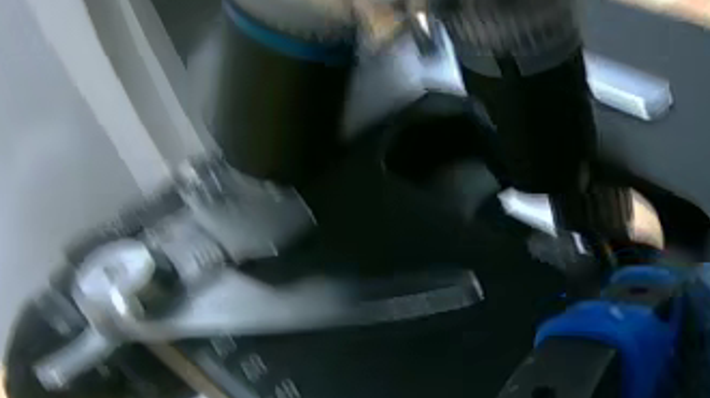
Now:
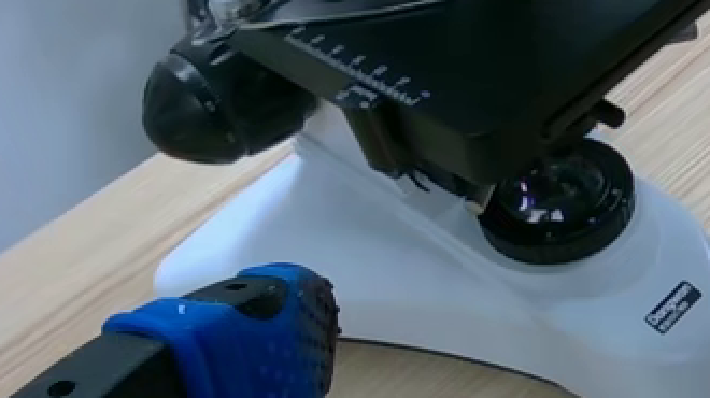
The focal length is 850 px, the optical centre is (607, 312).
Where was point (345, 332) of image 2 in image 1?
out of view
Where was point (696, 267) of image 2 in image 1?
out of view
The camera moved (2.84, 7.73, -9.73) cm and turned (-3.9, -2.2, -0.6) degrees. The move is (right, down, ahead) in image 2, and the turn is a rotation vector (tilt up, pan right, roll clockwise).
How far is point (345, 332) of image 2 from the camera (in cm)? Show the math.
Same point in image 1: out of view, so can't triangulate
Depth by eye ≈ 38.8 cm
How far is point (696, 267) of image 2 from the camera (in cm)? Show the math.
Same point in image 1: out of view, so can't triangulate
Depth by eye ≈ 34.0 cm
